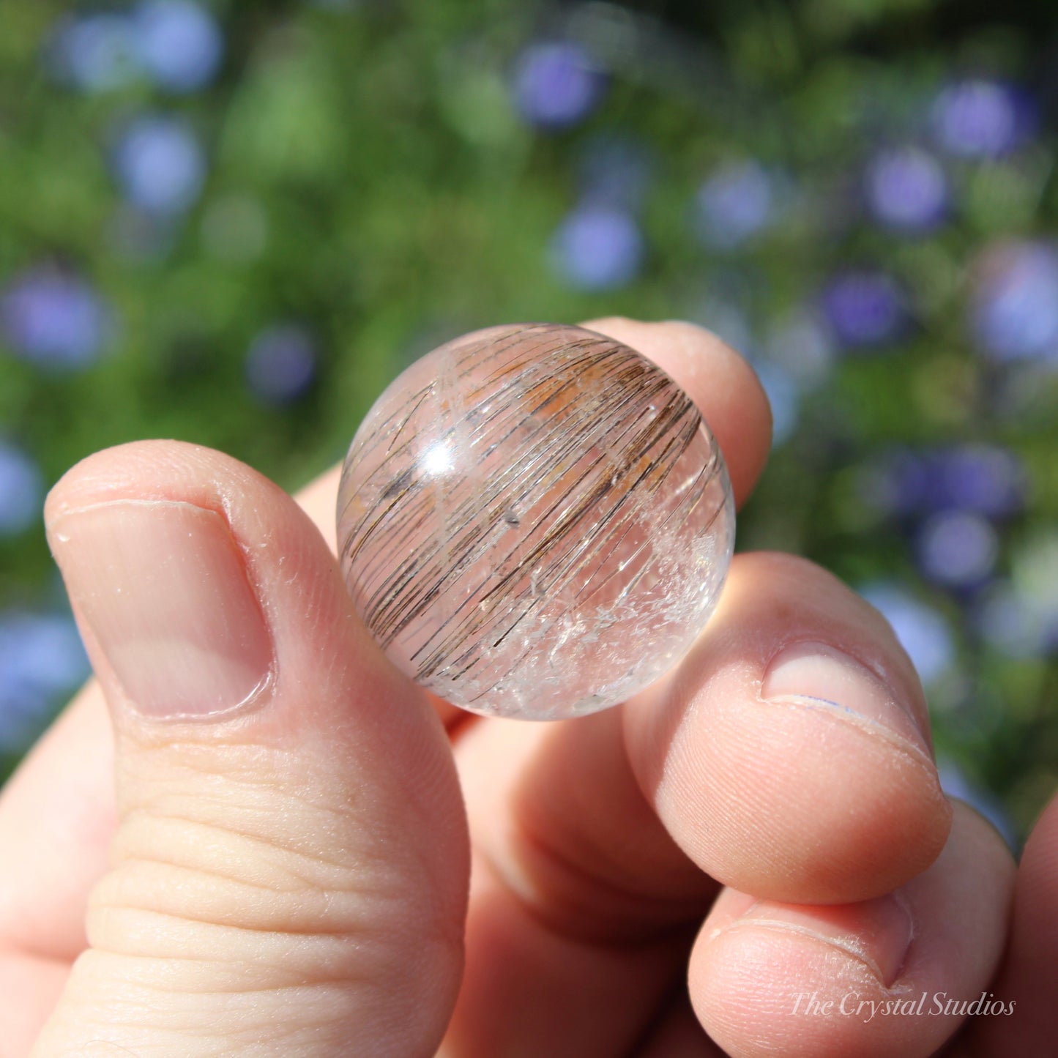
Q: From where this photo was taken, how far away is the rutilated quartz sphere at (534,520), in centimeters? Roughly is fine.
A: 11
